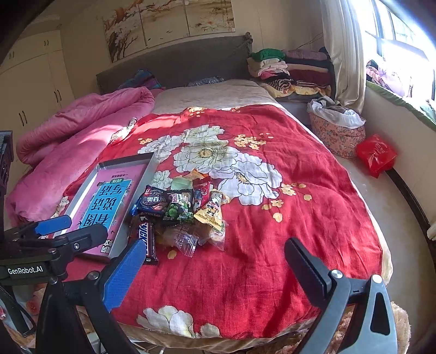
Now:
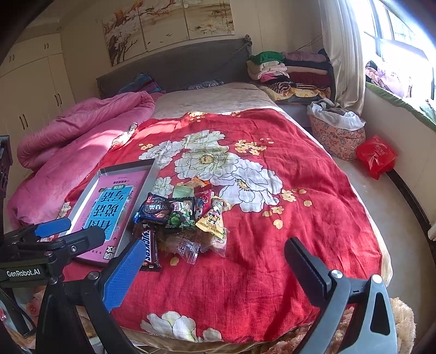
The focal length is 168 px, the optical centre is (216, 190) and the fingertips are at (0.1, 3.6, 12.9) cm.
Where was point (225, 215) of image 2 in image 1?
[224, 208]
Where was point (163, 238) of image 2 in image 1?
[161, 231]
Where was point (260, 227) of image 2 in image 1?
[259, 220]
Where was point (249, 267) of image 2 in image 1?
[248, 261]
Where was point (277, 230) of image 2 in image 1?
[277, 223]
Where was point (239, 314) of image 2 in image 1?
[238, 309]
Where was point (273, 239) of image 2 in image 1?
[273, 233]
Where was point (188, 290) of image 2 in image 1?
[185, 284]
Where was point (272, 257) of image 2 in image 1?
[271, 250]
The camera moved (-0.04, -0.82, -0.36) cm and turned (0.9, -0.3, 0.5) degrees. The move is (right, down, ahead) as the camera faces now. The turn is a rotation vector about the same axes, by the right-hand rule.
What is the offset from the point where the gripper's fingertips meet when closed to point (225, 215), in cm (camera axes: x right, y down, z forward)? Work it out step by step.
In image 1: (224, 208)
Lens distortion: small
With the camera's turn undone = (224, 208) rotated by (-0.9, 0.3, -0.5) degrees = (225, 211)
Disparity in y = 211 - 215 = -4 px, too small to triangulate
Estimated depth: about 30.0 cm
Right of the camera = (x - centre x) * depth / focal length = (225 - 216) * 30.0 / 168 = 1.6 cm
Down from the camera = (y - centre y) * depth / focal length = (215 - 190) * 30.0 / 168 = 4.5 cm
From the fingertips = (right, down, depth) - fingertips = (1.6, 4.5, 30.0) - (0.1, 3.6, 12.9) = (1.5, 0.9, 17.1) cm
Is that point where the fingertips would close? no
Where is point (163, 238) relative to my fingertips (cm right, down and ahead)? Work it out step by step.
In image 1: (161, 231)
Lens distortion: small
With the camera's turn undone = (161, 231) rotated by (-0.9, 0.3, -0.5) degrees = (162, 234)
Disparity in y = 234 - 238 = -4 px, too small to triangulate
Estimated depth: about 24.6 cm
Right of the camera: about -8.2 cm
Down from the camera: about 7.5 cm
From the fingertips = (right, down, depth) - fingertips = (-8.2, 7.5, 24.6) - (0.1, 3.6, 12.9) = (-8.3, 3.9, 11.7) cm
Is that point where the fingertips would close? no
